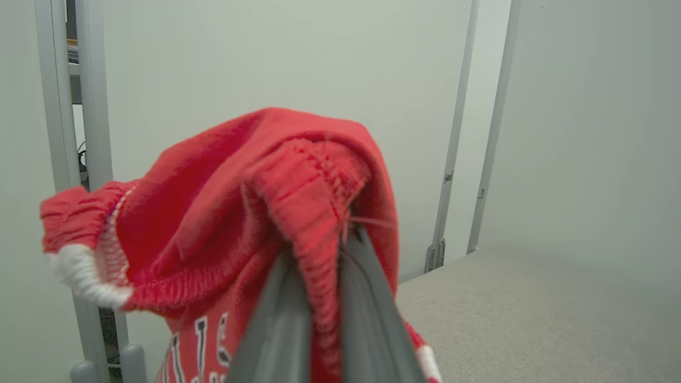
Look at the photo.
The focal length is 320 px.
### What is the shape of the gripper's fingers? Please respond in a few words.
Long, narrow and tapering

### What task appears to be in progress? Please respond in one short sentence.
A gripper appears to be picking up or handling a piece of fabric.

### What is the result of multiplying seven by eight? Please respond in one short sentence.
Seven multiplied by eight equals fifty-six.

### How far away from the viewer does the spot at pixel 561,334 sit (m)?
Roughly 0.540 m.

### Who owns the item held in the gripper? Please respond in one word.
Unknown

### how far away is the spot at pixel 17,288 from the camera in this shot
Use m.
0.445 m.

